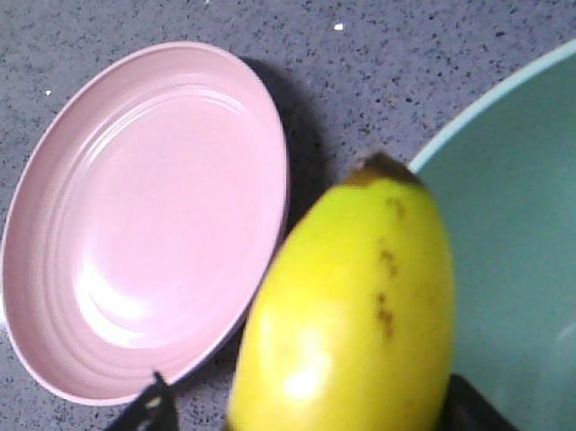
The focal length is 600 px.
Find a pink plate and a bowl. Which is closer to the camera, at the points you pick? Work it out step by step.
Pink plate: at (146, 219), depth ≈ 33.9 cm
Bowl: at (555, 176), depth ≈ 18.0 cm
Compare the depths: 18.0 < 33.9
Closer to the camera: bowl
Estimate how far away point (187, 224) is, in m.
0.322
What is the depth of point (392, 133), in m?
0.280
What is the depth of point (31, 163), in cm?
36.7
